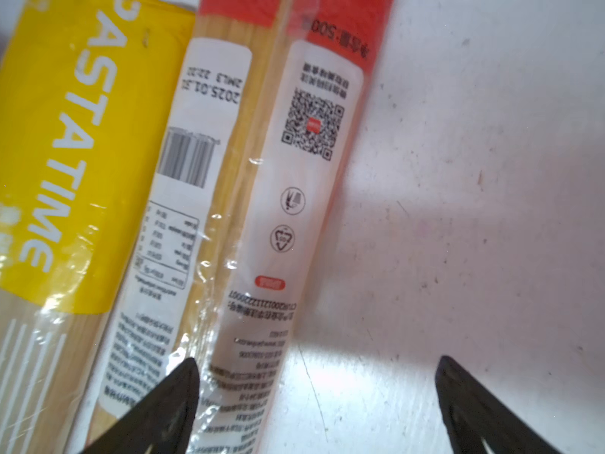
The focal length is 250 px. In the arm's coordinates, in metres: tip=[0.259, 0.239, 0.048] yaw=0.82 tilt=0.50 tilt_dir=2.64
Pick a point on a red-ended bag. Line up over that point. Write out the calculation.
Red-ended bag: at (279, 197)
Where the gripper would land: (320, 332)
Gap right in the picture ≈ -0.014 m
Gap up in the picture ≈ 0.062 m
Picture right, in the arm's axes = (cos(yaw), sin(yaw)) = (cos(0.82), sin(0.82)) = (0.682, 0.731)
Picture up, in the arm's axes = (-sin(yaw), cos(yaw)) = (-0.731, 0.682)
Move = gap right × picture right + gap up × picture up = -0.014 × (0.682, 0.731) + 0.062 × (-0.731, 0.682) = (-0.055, 0.032) m
New position = tip + move = (0.259, 0.239) + (-0.055, 0.032) = (0.204, 0.271) m
Length of the move = √((-0.055)² + 0.032²) = 0.064 m
Lined up already (within 0.02 m)? 0.064 ≥ 0.02, so no
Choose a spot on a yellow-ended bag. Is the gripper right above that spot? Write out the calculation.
Yellow-ended bag: at (43, 157)
Where the gripper would land: (320, 332)
Gap right in the picture ≈ -0.120 m
Gap up in the picture ≈ 0.081 m
Picture right, in the arm's axes = (cos(yaw), sin(yaw)) = (cos(0.82), sin(0.82)) = (0.682, 0.731)
Picture up, in the arm's axes = (-sin(yaw), cos(yaw)) = (-0.731, 0.682)
Move = gap right × picture right + gap up × picture up = -0.120 × (0.682, 0.731) + 0.081 × (-0.731, 0.682) = (-0.141, -0.032) m
New position = tip + move = (0.259, 0.239) + (-0.141, -0.032) = (0.118, 0.207) m
Length of the move = √((-0.141)² + (-0.032)²) = 0.145 m
Lined up (within 0.02 m)? 0.145 ≥ 0.02, so no
